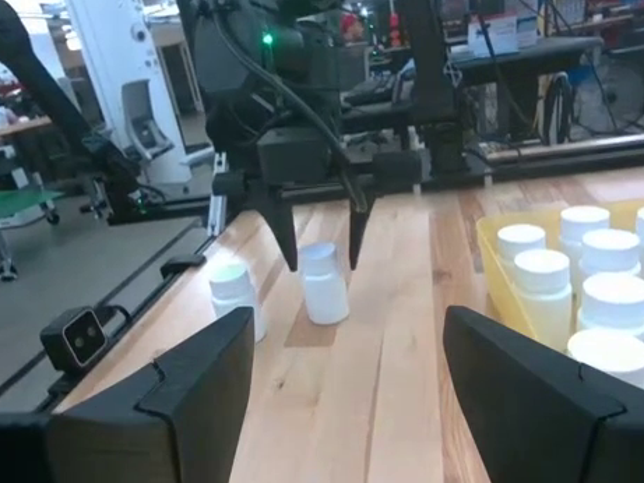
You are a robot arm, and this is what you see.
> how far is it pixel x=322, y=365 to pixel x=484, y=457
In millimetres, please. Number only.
294
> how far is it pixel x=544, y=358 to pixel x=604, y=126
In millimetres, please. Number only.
4083
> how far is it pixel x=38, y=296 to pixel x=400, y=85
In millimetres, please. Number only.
2237
